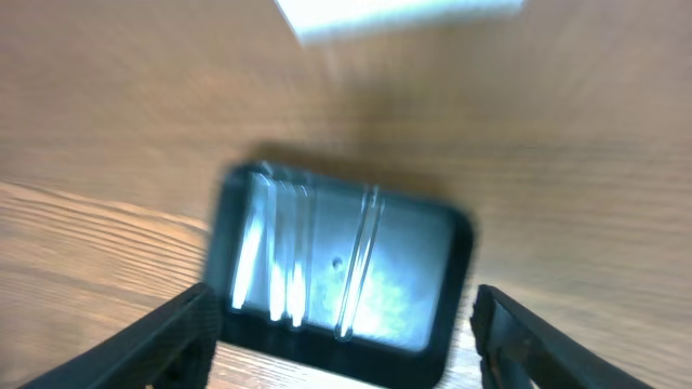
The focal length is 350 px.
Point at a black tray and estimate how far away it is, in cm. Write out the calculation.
Location: (335, 273)
Opposite edges: (210, 247), (458, 304)
Apparent span = √((458 - 210)² + (304 - 247)²) = 254 px
True span ≈ 17.2 cm
Distance = focal length × true span / apparent span = 350 × 17.2 / 254 = 23.7 cm
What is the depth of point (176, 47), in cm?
24.3
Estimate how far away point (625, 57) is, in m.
0.211
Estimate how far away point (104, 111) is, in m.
0.253
